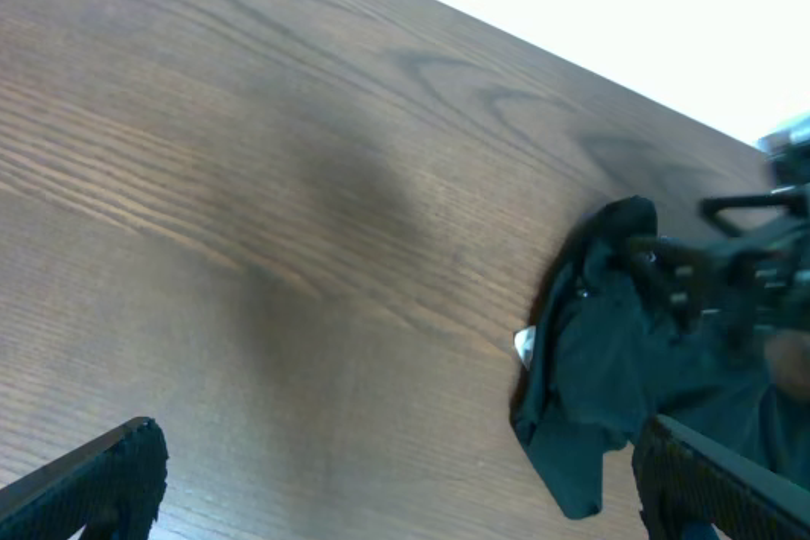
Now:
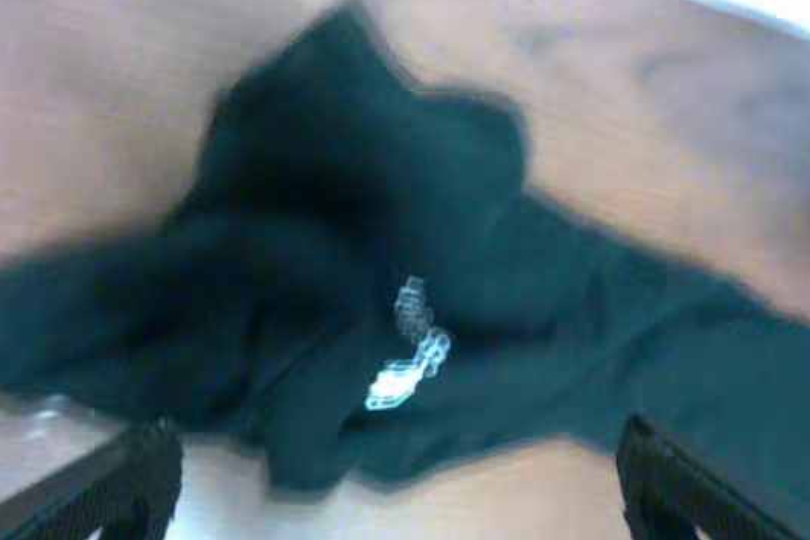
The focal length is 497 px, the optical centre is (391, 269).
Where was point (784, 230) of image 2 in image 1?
hidden
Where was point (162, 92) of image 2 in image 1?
[354, 135]
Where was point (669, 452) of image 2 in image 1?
on the gripper
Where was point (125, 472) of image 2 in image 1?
on the gripper
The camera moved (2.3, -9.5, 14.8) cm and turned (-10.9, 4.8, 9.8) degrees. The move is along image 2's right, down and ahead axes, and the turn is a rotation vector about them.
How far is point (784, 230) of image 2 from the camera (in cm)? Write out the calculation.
Match in image 1: hidden, so can't triangulate
Estimated depth: about 37.3 cm
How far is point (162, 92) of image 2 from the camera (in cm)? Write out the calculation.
Match in image 1: (354, 135)
Lens distortion: small
Corrected for the turn = (354, 135) rotated by (10.9, -4.8, -9.8) degrees = (275, 38)
Shift in x = 275 - 162 = 113 px
Pixels from centre = 275 - 391 = -116 px
Depth = (focal length * move right - pixels from centre * move ahead) / shift = (497 * 2.3 - (-116) * 14.8) / 113 = (1143.1 - (-1716.8)) / 113 = 2859.9 / 113 = 25.3 cm
